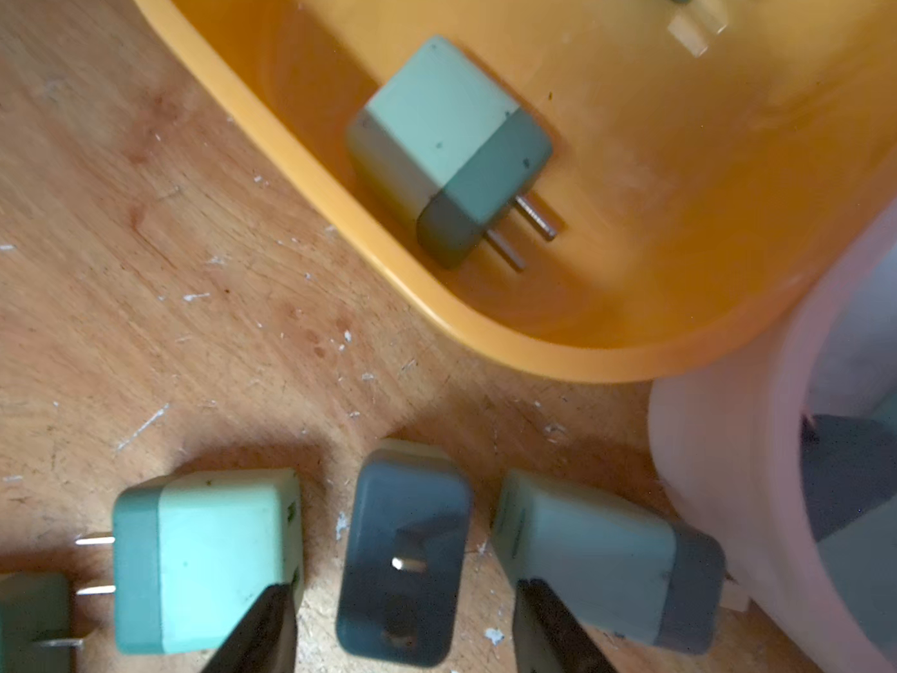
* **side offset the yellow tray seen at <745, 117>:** Right 113 millimeters.
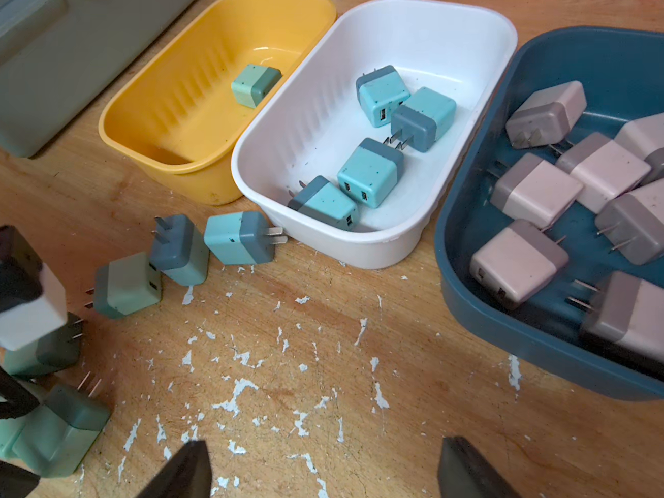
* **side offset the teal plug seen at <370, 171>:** Right 36 millimeters.
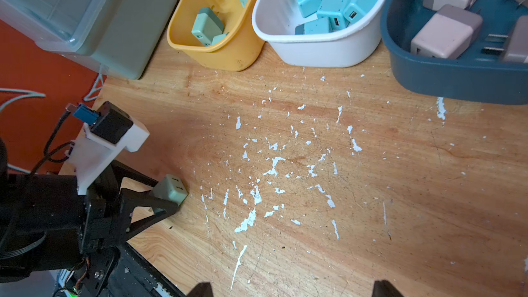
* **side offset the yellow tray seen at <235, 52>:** Left 84 millimeters.
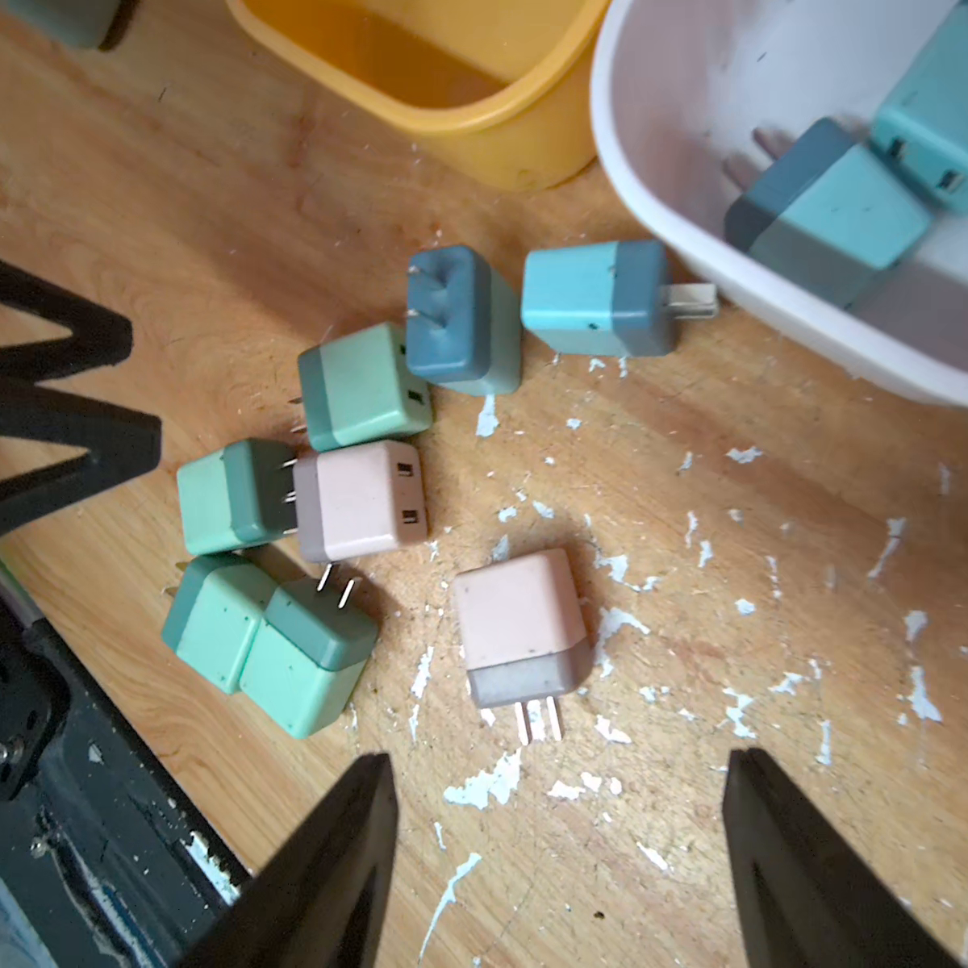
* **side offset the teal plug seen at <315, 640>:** Left 98 millimeters.
